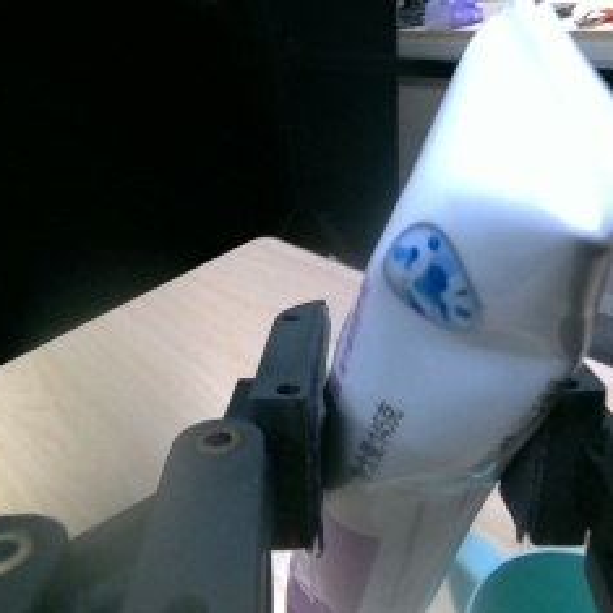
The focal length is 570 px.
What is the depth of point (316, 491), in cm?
8.3
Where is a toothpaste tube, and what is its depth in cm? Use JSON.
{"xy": [541, 173], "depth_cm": 5.9}
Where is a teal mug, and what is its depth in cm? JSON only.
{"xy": [523, 590], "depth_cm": 25.0}
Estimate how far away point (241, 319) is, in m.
0.621
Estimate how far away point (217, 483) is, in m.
0.063
